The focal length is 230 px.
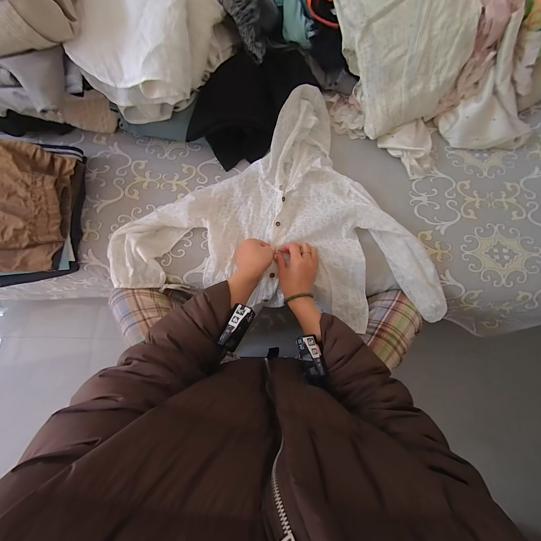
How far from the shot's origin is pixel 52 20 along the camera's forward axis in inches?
14.77

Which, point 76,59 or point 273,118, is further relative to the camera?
point 273,118

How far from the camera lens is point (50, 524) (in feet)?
0.484

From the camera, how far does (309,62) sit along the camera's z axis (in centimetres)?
59.8

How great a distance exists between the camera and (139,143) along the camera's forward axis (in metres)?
0.588

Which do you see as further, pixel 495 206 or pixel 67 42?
pixel 495 206

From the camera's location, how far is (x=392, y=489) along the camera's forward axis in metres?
0.205

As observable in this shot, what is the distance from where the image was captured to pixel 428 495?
7.75 inches

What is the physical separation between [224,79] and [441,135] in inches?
22.27

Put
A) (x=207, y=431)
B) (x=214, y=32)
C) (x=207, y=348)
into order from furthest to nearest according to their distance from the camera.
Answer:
(x=214, y=32) → (x=207, y=348) → (x=207, y=431)

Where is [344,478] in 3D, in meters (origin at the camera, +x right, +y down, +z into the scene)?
(0.067, 0.188, 0.211)

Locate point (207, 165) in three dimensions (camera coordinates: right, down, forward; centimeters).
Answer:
(-15.7, -26.2, 58.2)

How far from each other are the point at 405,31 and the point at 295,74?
0.800ft

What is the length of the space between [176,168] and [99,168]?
7.28 inches

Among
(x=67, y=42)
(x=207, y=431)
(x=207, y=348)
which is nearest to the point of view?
(x=207, y=431)

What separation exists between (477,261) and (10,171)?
3.284 feet

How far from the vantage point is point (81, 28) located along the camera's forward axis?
0.401m

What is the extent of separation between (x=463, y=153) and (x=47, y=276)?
1.042 meters

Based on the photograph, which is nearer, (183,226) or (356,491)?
(356,491)

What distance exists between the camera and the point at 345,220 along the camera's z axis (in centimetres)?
52.5

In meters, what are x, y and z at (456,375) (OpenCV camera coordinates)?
(0.925, 0.521, 1.163)

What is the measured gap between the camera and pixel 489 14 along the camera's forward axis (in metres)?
0.486

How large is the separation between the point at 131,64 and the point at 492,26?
2.412 ft
